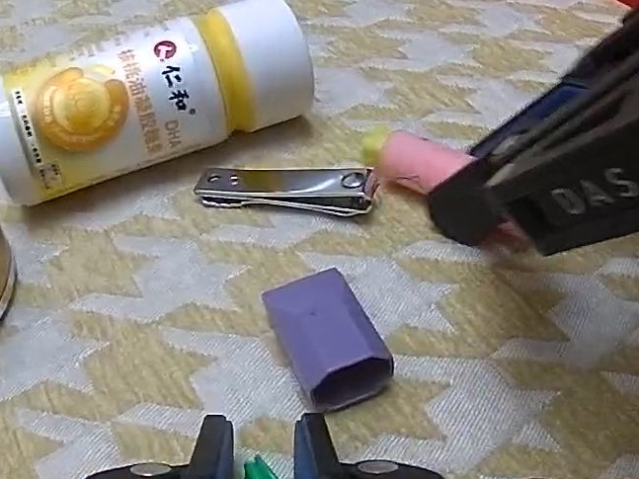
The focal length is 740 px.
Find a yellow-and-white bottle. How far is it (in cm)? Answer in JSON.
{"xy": [144, 98], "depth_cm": 22.4}
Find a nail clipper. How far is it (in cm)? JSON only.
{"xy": [285, 191], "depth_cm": 22.8}
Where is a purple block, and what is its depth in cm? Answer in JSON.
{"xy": [326, 338], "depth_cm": 17.8}
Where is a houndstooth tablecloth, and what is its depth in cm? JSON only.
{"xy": [612, 439], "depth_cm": 16.3}
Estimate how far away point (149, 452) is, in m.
0.18
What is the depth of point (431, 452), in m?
0.17
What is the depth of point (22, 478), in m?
0.18
